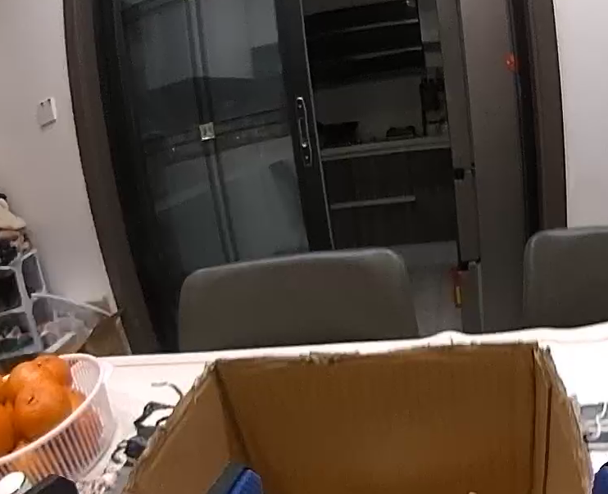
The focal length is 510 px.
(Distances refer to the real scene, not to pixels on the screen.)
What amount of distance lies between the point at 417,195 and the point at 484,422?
124.57 inches

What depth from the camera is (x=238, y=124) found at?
162.9 cm

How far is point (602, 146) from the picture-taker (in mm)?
1229

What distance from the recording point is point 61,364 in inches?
24.85

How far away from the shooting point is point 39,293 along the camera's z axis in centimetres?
174.9

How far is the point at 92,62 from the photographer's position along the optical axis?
5.395 ft

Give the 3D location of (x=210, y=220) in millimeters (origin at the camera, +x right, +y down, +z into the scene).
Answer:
(-331, -97, 1760)

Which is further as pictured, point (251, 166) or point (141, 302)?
point (141, 302)

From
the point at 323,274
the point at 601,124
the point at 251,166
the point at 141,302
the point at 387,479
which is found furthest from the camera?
the point at 141,302

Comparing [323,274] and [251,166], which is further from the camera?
[251,166]

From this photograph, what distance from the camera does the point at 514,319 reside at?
167.0 cm

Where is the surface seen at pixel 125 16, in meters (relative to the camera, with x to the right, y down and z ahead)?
(-0.681, -0.839, 1.626)

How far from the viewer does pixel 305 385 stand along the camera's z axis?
1.120ft

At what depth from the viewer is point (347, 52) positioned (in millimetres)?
3432

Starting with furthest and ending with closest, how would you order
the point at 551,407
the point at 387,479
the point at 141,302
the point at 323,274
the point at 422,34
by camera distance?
the point at 422,34 > the point at 141,302 > the point at 323,274 > the point at 387,479 > the point at 551,407

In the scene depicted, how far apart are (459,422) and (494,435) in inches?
1.09

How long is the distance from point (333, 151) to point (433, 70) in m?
0.944

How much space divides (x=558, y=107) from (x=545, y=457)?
4.023 feet

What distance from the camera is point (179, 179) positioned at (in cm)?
174.6

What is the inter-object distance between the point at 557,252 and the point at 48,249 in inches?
71.69

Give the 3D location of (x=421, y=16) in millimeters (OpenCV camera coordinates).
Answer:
(719, -1627, 3203)

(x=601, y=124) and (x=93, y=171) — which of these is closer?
(x=601, y=124)

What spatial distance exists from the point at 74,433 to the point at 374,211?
122.51 inches
